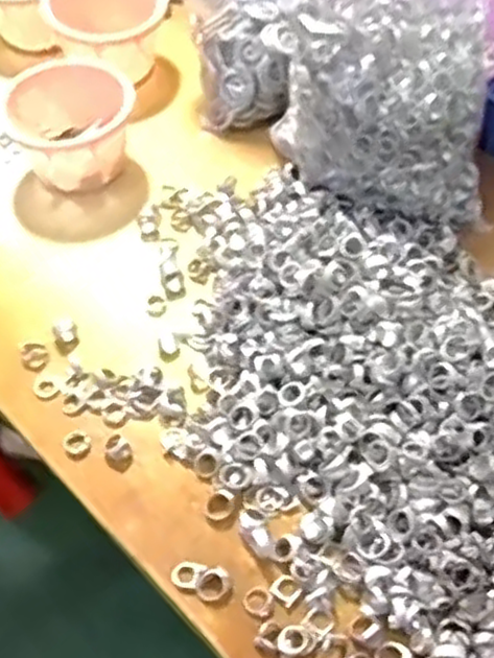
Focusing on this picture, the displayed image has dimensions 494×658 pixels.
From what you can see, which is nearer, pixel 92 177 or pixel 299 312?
pixel 299 312

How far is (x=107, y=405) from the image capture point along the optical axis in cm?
71.6

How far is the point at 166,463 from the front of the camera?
67.3 cm

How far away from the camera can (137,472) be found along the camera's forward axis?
0.670 m

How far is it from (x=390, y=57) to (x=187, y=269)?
0.283 m

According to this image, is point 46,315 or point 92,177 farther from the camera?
point 92,177

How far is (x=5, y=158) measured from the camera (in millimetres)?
952

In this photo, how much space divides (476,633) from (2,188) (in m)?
0.707

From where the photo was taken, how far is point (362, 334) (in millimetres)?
704

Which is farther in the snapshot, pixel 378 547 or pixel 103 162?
pixel 103 162

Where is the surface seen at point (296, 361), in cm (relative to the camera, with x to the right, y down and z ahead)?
(4.5, 3.3, 69.1)

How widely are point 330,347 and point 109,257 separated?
0.279 meters

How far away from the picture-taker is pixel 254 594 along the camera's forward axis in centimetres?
58.8

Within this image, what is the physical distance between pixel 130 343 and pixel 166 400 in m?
0.085

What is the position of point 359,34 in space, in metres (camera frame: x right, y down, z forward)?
(0.108, -0.272, 0.782)

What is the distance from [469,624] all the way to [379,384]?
0.737ft

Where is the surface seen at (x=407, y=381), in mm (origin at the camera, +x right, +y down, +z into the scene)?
(143, 49, 668)

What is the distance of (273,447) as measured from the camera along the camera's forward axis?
0.657 m

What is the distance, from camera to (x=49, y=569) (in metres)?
1.292

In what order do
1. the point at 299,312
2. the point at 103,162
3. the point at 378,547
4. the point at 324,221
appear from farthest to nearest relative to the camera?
the point at 103,162 > the point at 324,221 > the point at 299,312 > the point at 378,547

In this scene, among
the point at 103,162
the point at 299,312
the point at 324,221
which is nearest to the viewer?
the point at 299,312

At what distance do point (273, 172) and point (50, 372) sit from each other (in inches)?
13.74

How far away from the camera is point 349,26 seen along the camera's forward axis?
0.778 metres
